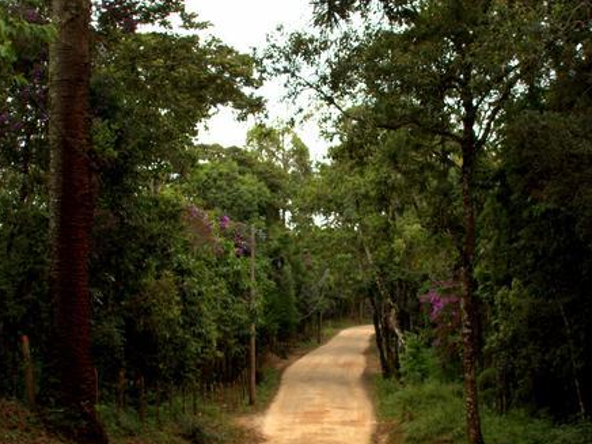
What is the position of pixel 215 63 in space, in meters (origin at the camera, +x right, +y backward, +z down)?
(-1.78, -20.13, -3.50)

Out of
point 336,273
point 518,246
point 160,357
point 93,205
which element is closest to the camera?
point 93,205

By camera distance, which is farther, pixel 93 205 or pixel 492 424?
pixel 492 424

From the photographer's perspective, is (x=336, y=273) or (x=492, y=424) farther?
(x=336, y=273)

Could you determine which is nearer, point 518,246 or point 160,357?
point 518,246

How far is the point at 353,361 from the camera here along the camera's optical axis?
57011 millimetres

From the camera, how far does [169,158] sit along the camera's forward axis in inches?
779

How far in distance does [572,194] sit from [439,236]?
5.58m

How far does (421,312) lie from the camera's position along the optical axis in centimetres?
4811

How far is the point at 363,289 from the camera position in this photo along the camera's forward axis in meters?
51.1

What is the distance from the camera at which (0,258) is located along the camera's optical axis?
16317 millimetres

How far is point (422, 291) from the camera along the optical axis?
117 ft

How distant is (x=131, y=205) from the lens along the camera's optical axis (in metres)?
19.2

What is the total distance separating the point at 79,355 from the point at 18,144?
5843 mm

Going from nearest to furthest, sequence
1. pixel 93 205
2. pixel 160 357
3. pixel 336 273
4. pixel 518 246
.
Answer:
pixel 93 205, pixel 518 246, pixel 160 357, pixel 336 273

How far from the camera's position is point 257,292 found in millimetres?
44901

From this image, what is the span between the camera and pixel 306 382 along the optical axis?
48.0m

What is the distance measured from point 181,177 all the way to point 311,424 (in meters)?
15.1

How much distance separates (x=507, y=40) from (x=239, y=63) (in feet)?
21.3

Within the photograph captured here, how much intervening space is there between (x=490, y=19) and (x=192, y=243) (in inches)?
422

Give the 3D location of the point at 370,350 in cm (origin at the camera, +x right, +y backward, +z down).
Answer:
(524, -6274, 915)

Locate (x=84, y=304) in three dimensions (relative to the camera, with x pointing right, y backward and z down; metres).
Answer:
(-3.48, -14.77, 1.38)

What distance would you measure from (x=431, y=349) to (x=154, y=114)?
2400 cm
